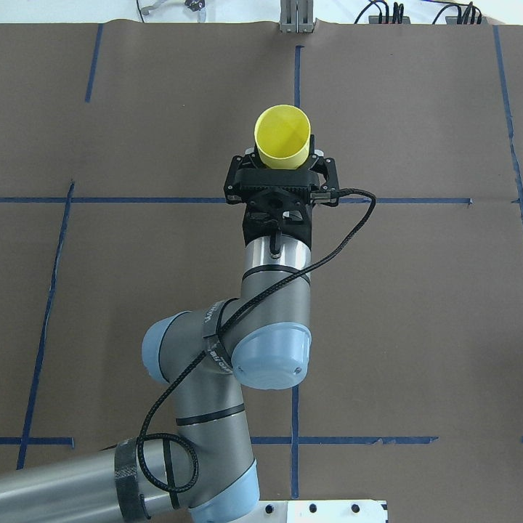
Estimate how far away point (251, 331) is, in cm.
49.3
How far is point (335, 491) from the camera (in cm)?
73.2
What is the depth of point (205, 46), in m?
1.019
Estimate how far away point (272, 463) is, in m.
0.745
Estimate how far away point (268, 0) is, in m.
1.203
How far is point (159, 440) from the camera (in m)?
0.535
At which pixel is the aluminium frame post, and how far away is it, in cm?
(296, 16), 99.2 cm
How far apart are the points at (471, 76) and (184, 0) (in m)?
0.689
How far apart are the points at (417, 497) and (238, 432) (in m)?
0.340
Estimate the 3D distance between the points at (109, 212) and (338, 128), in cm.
43.9
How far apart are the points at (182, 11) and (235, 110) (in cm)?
40.7
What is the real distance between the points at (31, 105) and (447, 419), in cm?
93.2
